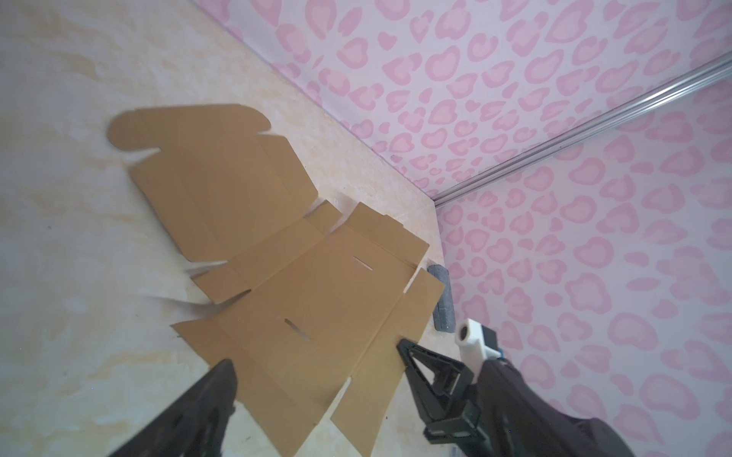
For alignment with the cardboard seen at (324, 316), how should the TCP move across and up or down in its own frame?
Left by 3.6 centimeters and down by 14.2 centimeters
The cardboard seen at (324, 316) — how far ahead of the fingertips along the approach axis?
17.3 centimeters
